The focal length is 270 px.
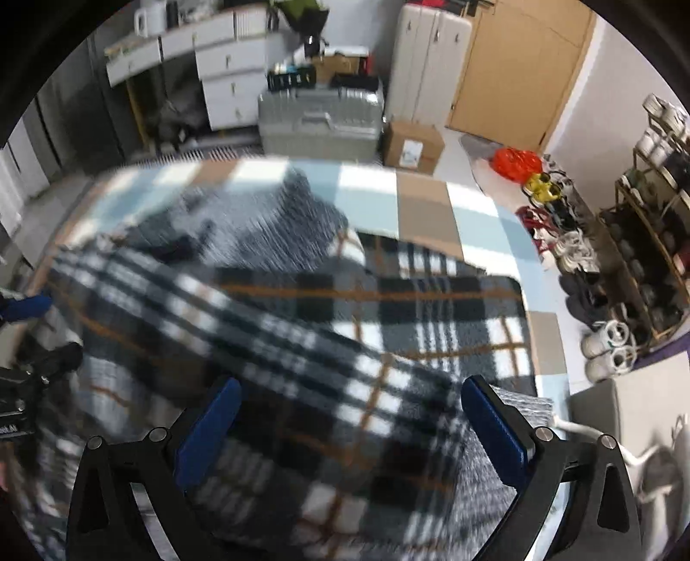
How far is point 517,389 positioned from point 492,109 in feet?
4.927

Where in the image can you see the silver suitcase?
(319,121)

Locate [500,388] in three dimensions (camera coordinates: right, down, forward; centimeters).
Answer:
(10.0, 6.1, 15.2)

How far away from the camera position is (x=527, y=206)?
0.880 meters

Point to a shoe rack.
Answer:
[647,242]

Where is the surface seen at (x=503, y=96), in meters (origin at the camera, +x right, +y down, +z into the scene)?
(0.789, -1.049, 0.914)

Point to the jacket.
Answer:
[302,328]

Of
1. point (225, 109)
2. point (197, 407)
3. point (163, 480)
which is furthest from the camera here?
point (225, 109)

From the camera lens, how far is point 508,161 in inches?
36.31

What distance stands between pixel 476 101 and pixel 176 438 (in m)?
1.578

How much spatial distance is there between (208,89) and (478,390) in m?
1.300

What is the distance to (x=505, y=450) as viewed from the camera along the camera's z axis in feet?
0.221

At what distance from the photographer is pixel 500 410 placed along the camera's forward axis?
7.9cm

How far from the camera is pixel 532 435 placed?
0.207 ft

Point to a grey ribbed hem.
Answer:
(518,401)

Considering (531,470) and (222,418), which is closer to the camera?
(531,470)

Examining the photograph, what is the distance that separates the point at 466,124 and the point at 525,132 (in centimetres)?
37.1

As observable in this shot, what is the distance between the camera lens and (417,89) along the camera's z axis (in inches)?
28.30

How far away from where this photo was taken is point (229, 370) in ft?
0.461

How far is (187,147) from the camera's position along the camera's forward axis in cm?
96.9

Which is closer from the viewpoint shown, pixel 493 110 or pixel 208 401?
pixel 208 401
